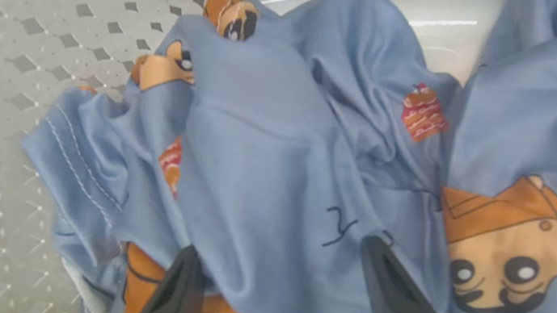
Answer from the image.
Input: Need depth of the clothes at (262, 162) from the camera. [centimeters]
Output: 8.8 centimeters
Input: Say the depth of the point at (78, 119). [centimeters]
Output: 12.9 centimeters
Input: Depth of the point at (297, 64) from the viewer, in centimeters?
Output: 9.9 centimeters
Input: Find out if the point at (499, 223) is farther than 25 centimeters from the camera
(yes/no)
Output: no
